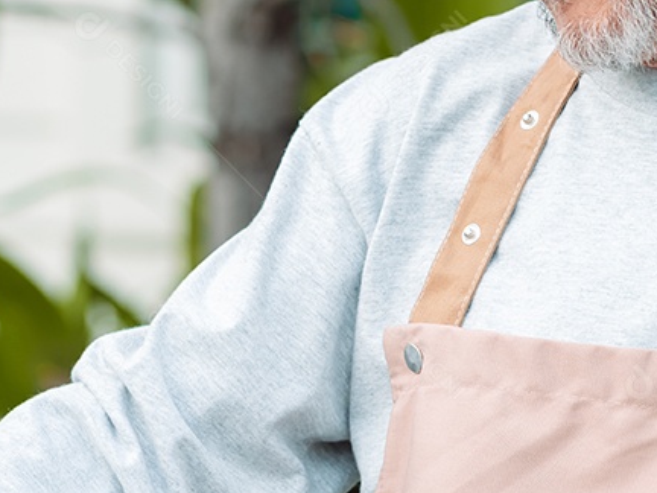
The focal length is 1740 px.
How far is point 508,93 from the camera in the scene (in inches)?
57.7

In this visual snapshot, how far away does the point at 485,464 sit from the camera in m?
1.31

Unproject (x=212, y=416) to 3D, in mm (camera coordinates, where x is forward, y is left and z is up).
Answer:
(1385, 93, -135)

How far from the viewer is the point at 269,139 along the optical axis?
3.20m

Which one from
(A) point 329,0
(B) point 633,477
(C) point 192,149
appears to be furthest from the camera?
(C) point 192,149

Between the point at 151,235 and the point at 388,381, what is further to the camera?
the point at 151,235

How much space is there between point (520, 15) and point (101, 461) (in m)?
0.53

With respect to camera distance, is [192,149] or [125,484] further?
[192,149]

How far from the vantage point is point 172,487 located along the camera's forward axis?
138 cm

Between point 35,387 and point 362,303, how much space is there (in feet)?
6.72

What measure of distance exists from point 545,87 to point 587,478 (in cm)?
34

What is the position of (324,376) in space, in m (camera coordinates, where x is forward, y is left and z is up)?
(1.42, 0.00, -0.11)

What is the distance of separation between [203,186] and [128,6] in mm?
994

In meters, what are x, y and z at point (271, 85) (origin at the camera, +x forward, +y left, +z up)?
(3.21, 0.11, 0.30)

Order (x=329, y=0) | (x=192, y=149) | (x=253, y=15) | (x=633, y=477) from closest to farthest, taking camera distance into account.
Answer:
(x=633, y=477) < (x=253, y=15) < (x=329, y=0) < (x=192, y=149)

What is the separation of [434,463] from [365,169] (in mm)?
253

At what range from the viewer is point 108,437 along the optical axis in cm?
136

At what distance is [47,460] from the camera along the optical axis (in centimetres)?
133

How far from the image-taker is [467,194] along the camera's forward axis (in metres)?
1.41

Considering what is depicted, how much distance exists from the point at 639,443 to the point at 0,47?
3634 millimetres

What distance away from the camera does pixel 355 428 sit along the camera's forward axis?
1.44 meters

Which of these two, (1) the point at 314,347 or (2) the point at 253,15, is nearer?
(1) the point at 314,347

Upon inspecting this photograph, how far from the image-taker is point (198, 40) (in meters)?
3.29
